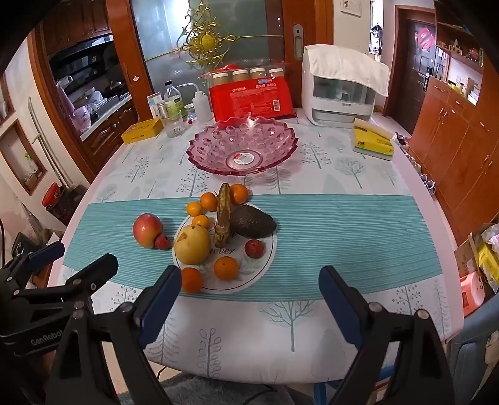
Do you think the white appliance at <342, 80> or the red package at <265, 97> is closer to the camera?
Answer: the white appliance
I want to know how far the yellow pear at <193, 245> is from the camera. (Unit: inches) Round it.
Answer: 12 in
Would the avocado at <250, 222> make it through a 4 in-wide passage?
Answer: yes
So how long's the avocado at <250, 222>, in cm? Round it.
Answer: 8 cm
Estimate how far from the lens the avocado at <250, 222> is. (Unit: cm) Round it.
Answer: 33 cm
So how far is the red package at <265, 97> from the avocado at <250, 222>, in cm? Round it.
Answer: 48 cm
